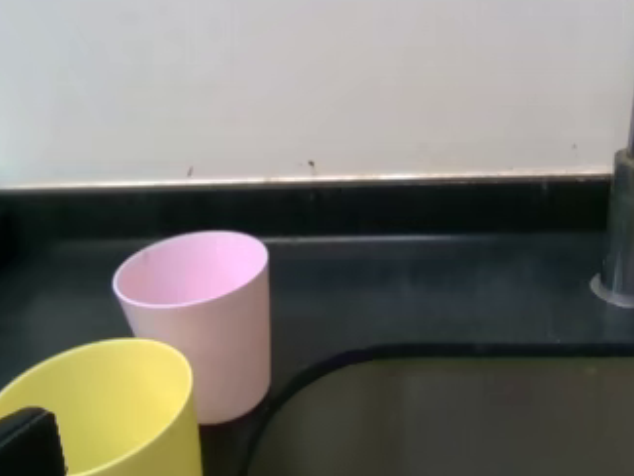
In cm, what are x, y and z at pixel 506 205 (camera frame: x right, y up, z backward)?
(15.0, 2.5, -49.3)

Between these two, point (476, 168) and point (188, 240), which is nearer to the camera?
point (188, 240)

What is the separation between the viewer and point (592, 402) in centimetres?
38.6

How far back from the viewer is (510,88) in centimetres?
47.0

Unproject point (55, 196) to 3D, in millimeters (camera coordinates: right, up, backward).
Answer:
(-214, 35, -547)

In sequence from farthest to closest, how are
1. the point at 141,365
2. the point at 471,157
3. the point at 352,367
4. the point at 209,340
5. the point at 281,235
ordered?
1. the point at 281,235
2. the point at 471,157
3. the point at 352,367
4. the point at 209,340
5. the point at 141,365

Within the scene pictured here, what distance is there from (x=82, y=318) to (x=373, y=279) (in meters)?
0.208

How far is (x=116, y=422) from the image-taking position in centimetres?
28.1

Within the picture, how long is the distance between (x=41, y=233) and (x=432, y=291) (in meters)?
0.338

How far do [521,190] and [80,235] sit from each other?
0.368 m

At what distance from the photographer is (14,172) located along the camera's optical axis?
559 millimetres

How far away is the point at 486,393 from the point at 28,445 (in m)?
0.343

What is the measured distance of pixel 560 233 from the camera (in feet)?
1.623

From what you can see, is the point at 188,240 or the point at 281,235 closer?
the point at 188,240

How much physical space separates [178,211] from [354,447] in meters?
0.245

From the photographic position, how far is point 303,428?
373mm

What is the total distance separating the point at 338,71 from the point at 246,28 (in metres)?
0.075

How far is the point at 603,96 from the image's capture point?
462 mm

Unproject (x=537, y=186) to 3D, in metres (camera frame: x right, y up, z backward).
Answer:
(0.171, 0.040, -0.482)

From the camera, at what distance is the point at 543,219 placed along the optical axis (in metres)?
0.492

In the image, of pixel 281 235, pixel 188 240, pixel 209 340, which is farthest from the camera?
pixel 281 235

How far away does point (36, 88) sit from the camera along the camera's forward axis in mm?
523
